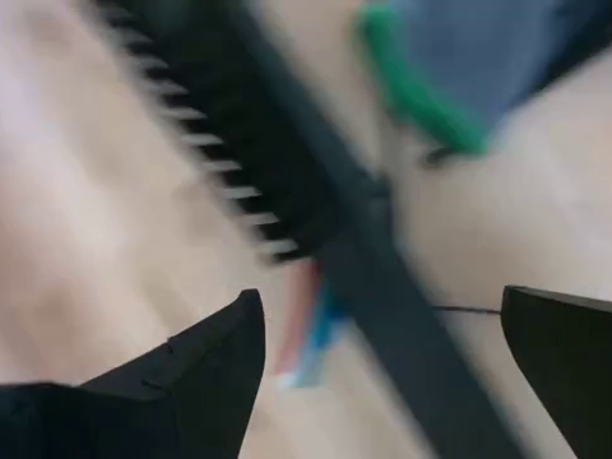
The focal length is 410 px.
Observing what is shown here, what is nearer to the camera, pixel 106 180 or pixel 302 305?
pixel 302 305

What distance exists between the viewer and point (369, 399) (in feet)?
0.639

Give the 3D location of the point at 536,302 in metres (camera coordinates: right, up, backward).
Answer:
(0.052, -0.017, -0.088)

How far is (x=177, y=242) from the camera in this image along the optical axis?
21.4 centimetres

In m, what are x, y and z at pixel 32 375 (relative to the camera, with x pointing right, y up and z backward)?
(-0.149, -0.080, -0.241)

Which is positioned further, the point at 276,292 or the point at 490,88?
the point at 276,292

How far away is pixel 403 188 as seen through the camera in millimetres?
185

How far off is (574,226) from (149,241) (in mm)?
201

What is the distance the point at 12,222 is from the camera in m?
0.237

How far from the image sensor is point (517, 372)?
17.7 cm

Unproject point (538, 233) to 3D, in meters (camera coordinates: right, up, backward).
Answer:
(0.102, -0.002, -0.172)

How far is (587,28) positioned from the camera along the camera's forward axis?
150mm

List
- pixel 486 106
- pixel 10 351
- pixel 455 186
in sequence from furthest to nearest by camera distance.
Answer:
1. pixel 10 351
2. pixel 455 186
3. pixel 486 106

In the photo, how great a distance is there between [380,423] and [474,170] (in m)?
0.127

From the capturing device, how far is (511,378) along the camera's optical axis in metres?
0.178

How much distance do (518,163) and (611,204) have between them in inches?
1.68

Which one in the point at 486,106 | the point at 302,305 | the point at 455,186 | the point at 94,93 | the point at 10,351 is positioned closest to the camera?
the point at 486,106

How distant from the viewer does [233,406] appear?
8.2 cm

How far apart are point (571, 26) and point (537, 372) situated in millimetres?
139

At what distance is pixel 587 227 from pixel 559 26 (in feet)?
0.274

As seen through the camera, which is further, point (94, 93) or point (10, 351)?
point (10, 351)

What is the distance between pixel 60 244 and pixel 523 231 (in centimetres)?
23.2

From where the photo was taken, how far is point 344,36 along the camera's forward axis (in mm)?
188
